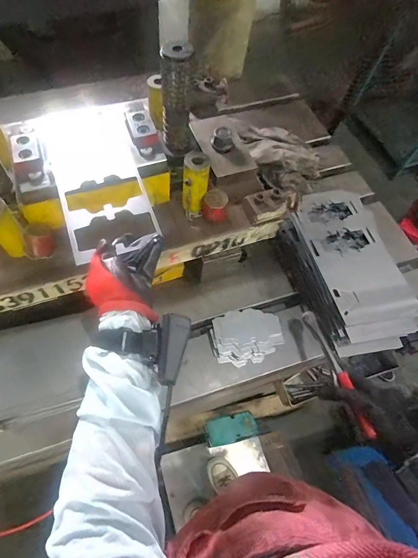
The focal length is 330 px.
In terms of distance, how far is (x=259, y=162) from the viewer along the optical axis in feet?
2.54

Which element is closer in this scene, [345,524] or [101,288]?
[101,288]

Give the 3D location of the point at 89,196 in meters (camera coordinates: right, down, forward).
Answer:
(-0.192, -0.129, 0.513)

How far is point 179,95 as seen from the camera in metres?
0.49

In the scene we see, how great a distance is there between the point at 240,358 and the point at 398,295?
0.957 ft

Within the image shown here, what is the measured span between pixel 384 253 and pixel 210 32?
681mm

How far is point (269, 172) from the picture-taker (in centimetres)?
78.9

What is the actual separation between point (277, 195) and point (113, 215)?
269mm

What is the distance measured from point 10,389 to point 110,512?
320 millimetres

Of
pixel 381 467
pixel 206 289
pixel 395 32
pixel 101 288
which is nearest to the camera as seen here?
pixel 101 288

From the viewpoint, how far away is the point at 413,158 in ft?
7.81

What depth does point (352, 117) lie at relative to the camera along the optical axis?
8.257ft

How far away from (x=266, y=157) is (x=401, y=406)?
155.1cm

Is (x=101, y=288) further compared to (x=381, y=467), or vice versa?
(x=381, y=467)

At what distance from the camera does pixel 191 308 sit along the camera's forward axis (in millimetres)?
625

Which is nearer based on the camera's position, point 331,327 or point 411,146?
point 331,327

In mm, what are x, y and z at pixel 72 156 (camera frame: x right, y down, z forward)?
(-214, -189, 506)

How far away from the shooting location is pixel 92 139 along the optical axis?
0.53m

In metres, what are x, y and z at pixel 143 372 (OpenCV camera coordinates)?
(-0.068, 0.096, 0.327)

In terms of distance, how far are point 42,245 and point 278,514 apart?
1.652ft

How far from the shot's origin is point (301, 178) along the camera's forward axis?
794 millimetres

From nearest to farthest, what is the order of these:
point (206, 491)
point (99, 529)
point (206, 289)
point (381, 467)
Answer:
1. point (99, 529)
2. point (381, 467)
3. point (206, 289)
4. point (206, 491)

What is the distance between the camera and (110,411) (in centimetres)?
29.0
